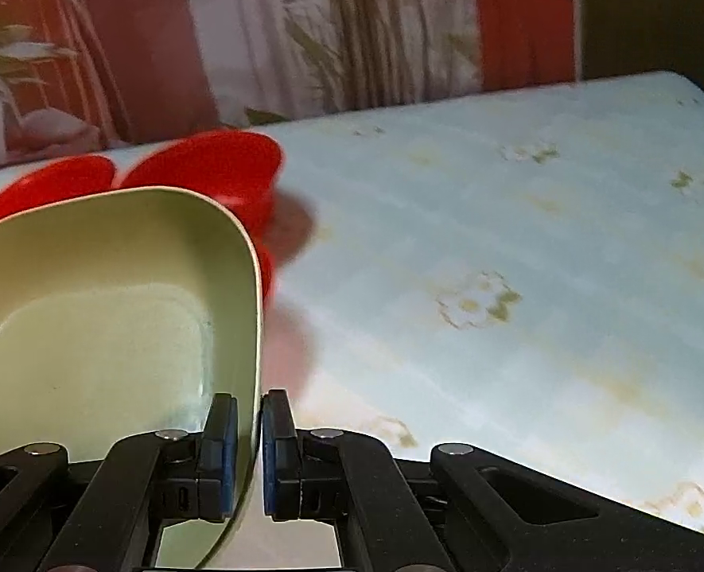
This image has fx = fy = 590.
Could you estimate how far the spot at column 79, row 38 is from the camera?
Seen from the camera, the spot at column 79, row 38 lies at a depth of 54.3 centimeters.
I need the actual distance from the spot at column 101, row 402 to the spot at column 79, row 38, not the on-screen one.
The distance from the spot at column 101, row 402 to the spot at column 79, row 38 is 52.1 centimeters.
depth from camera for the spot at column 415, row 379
In this image, the depth of the spot at column 415, row 379 is roughly 28.8 centimeters.
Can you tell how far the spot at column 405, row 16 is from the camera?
Along the camera's viewing axis, the spot at column 405, row 16 is 52.7 centimeters out.
